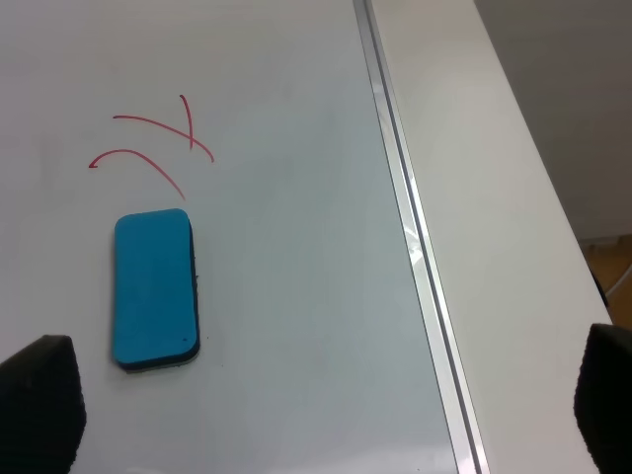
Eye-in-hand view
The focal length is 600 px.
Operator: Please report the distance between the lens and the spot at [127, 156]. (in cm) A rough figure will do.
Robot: 50cm
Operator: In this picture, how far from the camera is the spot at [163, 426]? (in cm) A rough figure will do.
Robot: 36cm
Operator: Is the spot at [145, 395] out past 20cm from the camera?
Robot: Yes
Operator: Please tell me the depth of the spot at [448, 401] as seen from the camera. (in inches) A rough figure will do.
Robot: 15in
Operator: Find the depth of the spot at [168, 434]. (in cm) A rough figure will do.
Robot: 36cm
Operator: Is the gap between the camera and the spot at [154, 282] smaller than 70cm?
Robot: Yes
